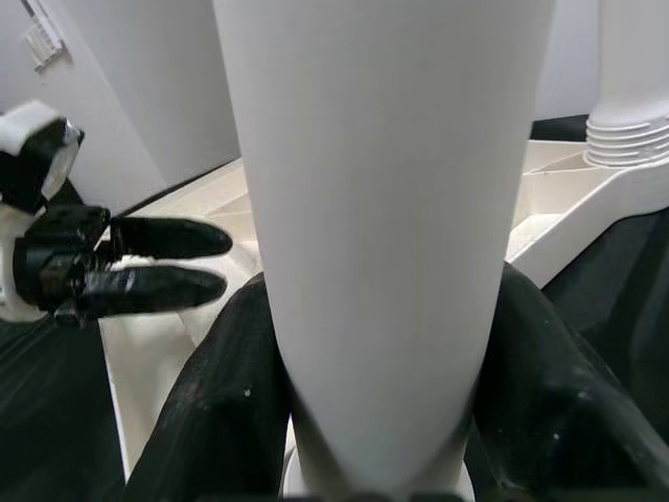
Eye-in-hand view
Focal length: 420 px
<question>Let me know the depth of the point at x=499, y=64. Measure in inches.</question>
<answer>2.0</answer>
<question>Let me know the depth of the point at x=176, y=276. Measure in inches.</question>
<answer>9.4</answer>
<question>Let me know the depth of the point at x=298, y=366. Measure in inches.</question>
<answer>2.5</answer>
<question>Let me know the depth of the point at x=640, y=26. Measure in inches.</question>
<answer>11.9</answer>
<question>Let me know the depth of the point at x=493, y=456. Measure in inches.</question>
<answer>2.5</answer>
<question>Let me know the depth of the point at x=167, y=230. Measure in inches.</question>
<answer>12.0</answer>
